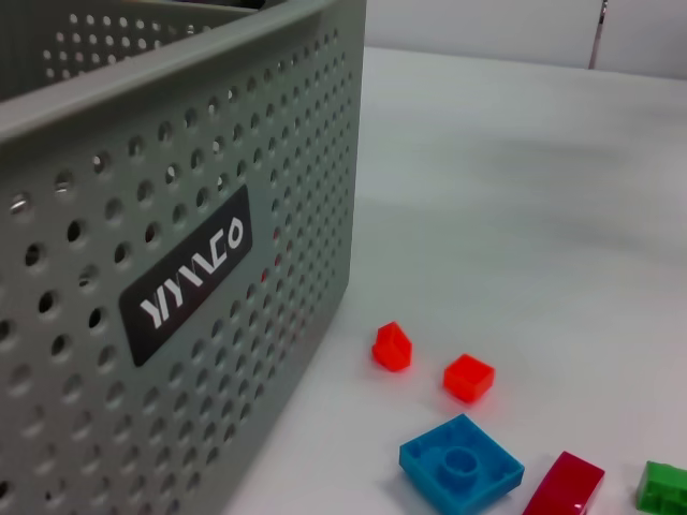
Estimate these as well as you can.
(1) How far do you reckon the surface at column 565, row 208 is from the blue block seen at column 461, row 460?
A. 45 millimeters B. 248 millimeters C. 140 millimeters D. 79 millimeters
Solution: B. 248 millimeters
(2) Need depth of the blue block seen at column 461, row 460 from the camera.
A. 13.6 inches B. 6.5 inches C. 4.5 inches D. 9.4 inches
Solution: D. 9.4 inches
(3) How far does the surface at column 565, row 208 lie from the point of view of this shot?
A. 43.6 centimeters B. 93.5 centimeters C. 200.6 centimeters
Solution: A. 43.6 centimeters
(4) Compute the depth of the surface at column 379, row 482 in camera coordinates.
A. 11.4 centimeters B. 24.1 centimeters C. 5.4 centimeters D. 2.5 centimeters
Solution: B. 24.1 centimeters
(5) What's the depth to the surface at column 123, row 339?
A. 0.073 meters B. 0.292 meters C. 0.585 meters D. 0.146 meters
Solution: D. 0.146 meters
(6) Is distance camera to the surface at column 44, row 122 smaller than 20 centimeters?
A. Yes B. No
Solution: A. Yes
